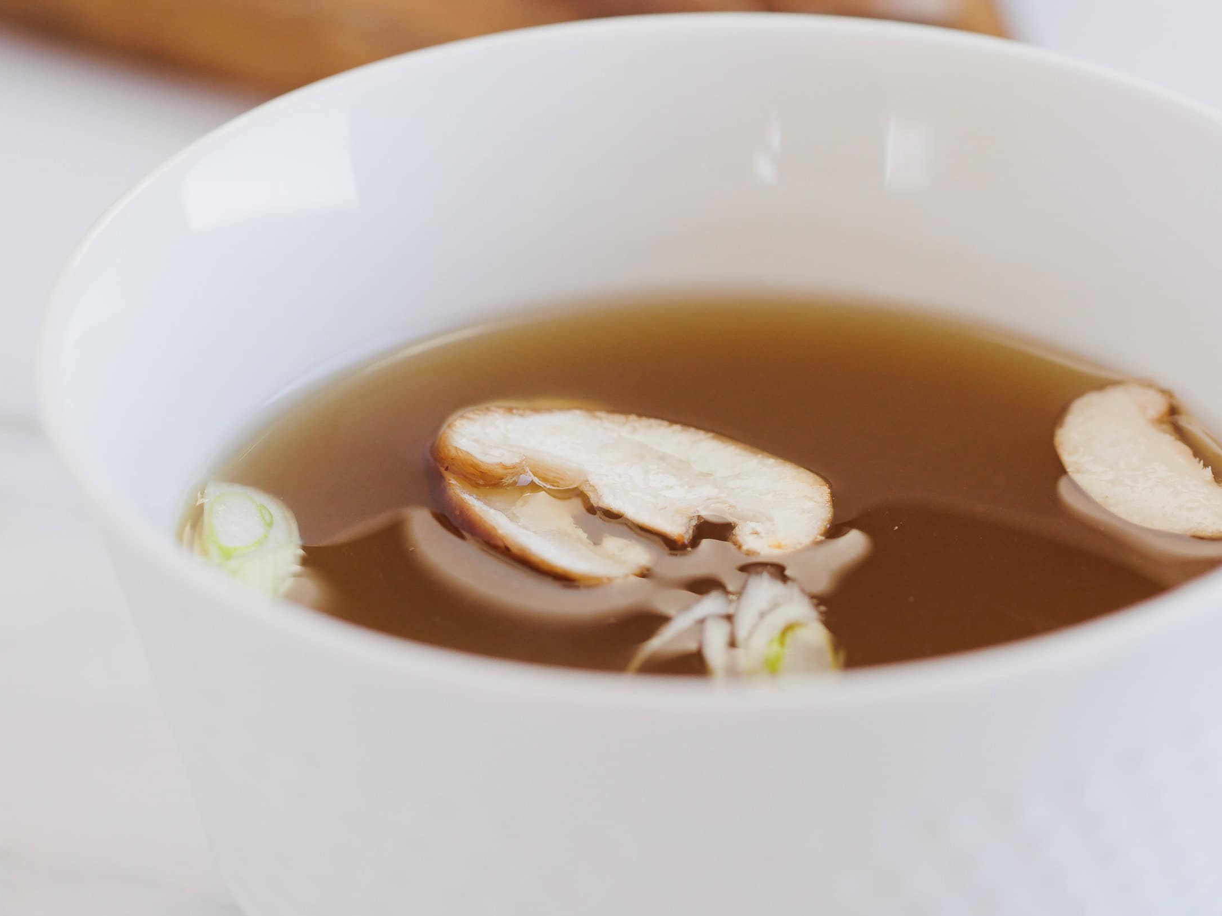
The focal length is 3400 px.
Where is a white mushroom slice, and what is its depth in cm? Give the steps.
Location: (642, 473)
Edge pixels: (442, 432), (829, 514)
Apparent size = √((829 − 442)² + (514 − 432)²) = 396 px
Actual size ≈ 4.2 cm
Distance = focal length × actual size / apparent size = 3400 × 4.2 / 396 = 36.1 cm
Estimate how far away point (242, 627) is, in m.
0.292
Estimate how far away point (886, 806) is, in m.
0.287
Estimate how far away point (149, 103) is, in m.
0.520
